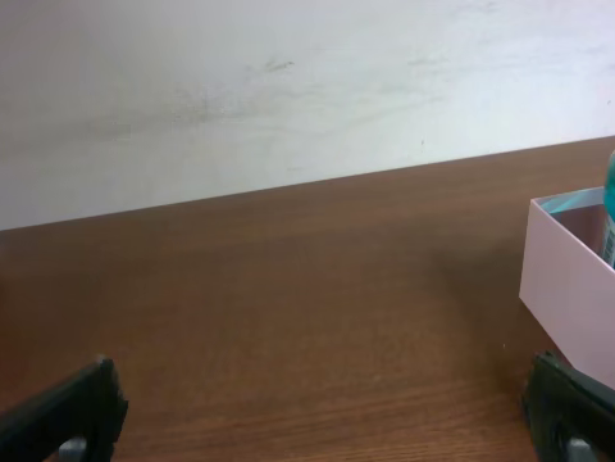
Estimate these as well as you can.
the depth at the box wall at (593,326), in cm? It's roughly 24.9 centimetres from the lens.
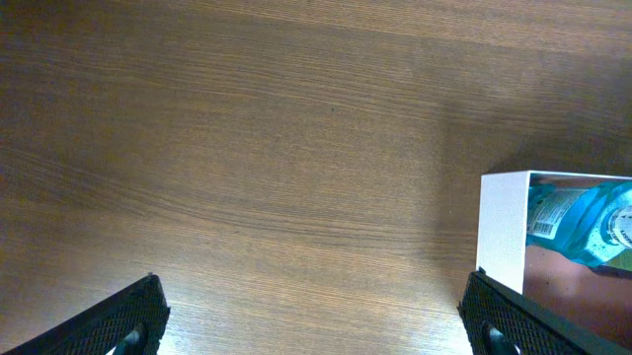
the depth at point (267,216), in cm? It's roughly 39.9 centimetres from the lens.
